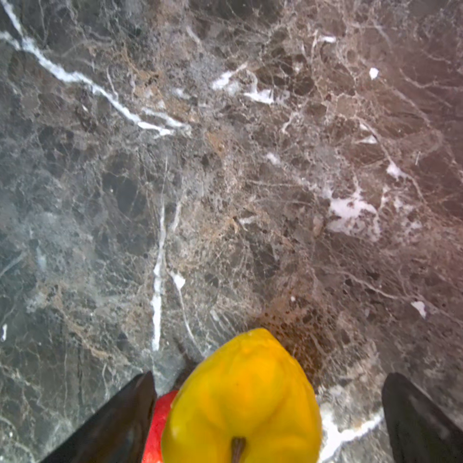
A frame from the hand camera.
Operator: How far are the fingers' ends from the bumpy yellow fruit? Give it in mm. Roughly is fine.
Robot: 8 mm
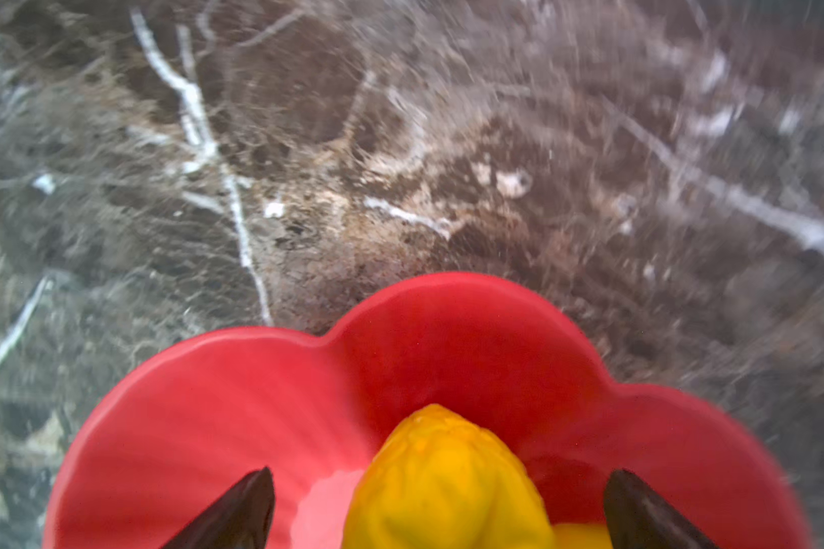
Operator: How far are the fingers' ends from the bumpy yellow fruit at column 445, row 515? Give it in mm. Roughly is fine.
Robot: 13 mm
